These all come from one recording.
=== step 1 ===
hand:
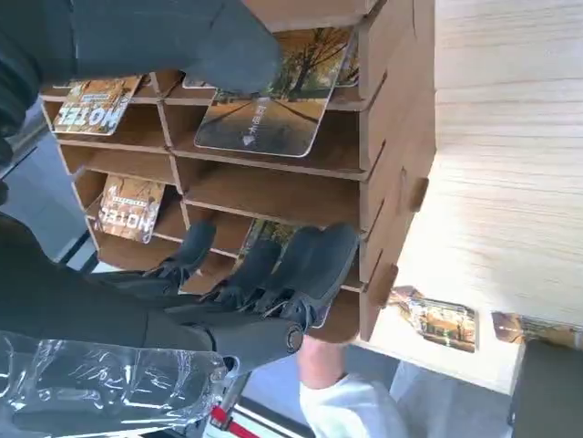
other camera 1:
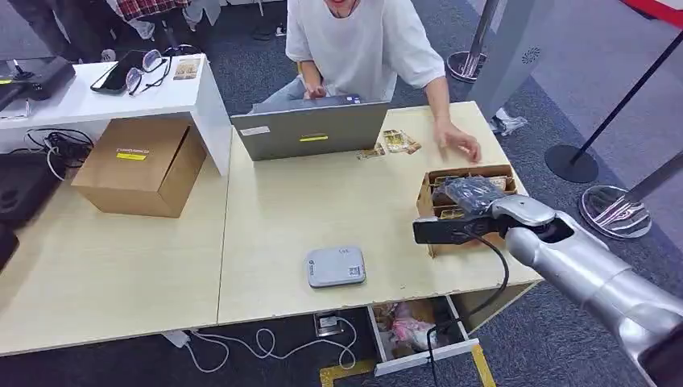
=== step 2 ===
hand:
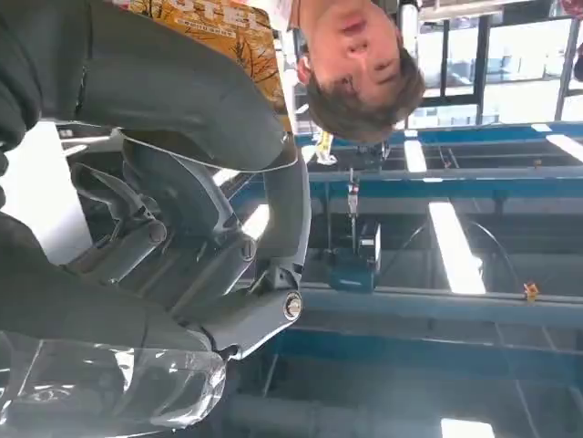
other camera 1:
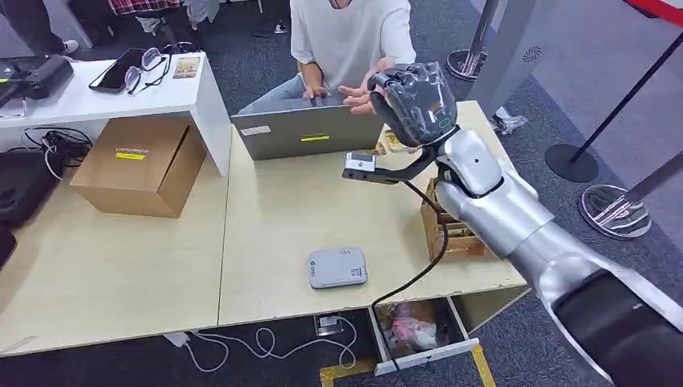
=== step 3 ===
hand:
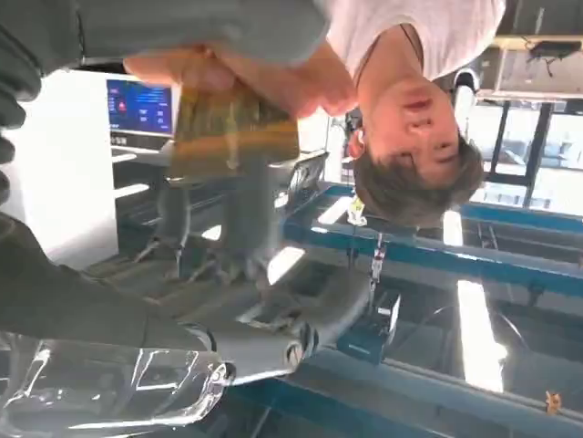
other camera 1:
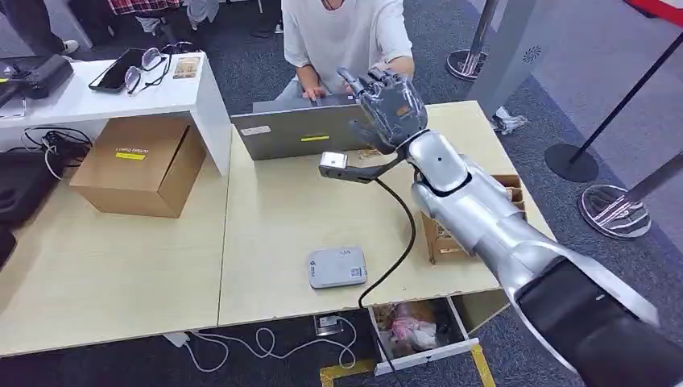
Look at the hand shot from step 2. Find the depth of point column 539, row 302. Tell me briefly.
About 184.1 cm.
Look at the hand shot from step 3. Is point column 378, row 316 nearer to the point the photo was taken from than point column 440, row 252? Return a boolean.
True
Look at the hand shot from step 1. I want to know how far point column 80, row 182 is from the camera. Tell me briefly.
Depth: 22.1 cm.
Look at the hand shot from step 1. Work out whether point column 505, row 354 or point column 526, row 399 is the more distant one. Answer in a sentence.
I think point column 505, row 354.
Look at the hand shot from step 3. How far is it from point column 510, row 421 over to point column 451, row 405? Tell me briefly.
Roughly 23.6 cm in a straight line.
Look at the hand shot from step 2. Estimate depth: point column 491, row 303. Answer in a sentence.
That's 188.3 cm.
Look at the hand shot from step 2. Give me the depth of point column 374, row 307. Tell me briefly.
208.4 cm.
